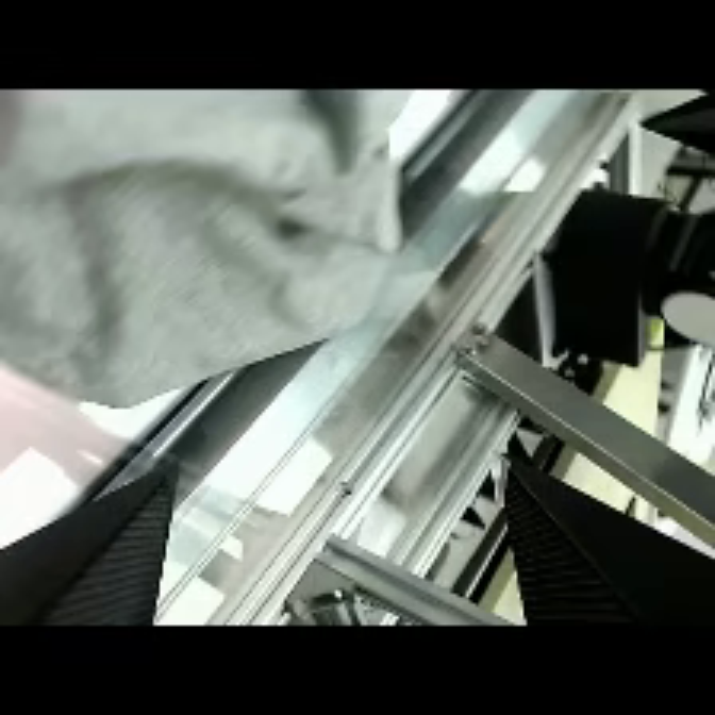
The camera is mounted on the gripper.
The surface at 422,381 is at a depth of 20 in.
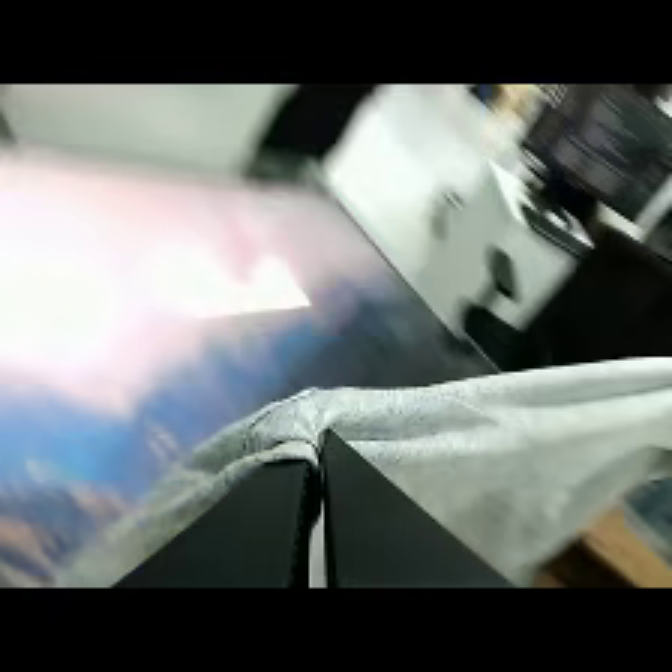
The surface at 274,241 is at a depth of 50 in.
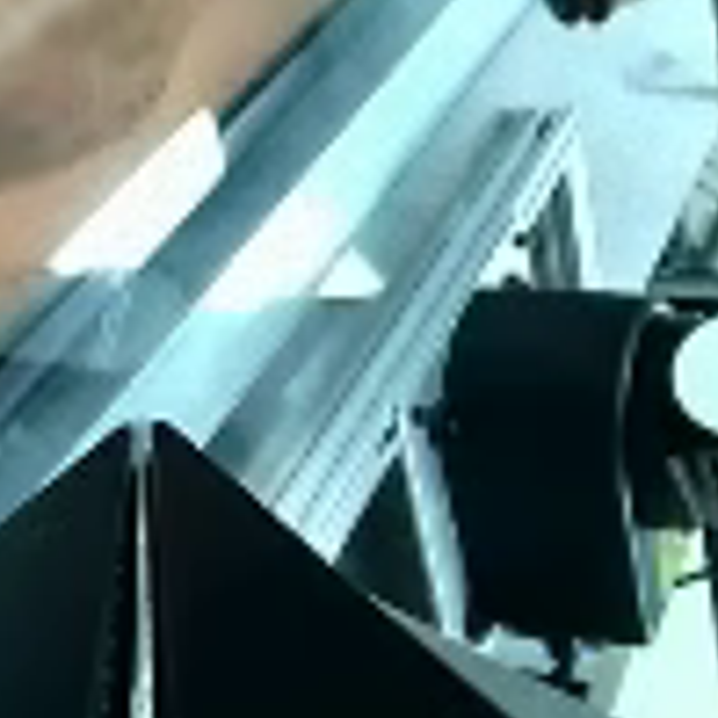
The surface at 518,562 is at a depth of 29 in.
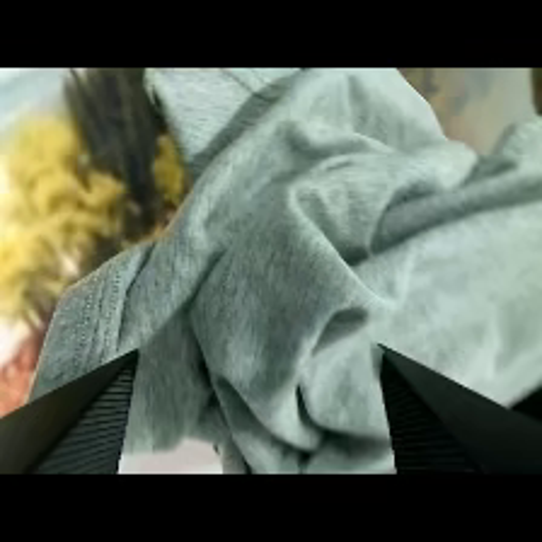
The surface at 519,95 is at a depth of 23 in.
